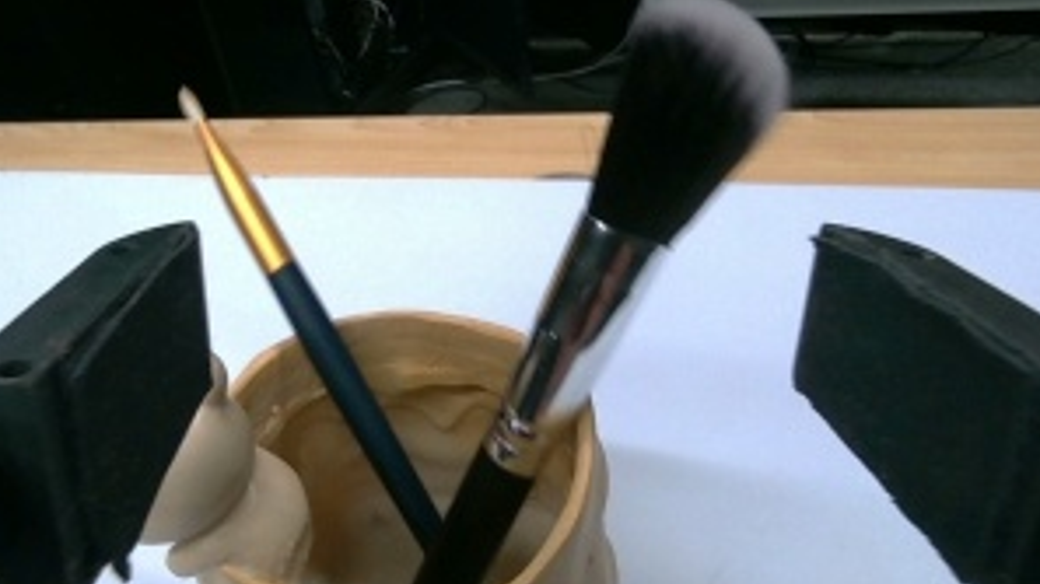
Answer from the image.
[request] Judging by the image, how wide do you think the silver ferrule is?
[reply] 1 centimetre.
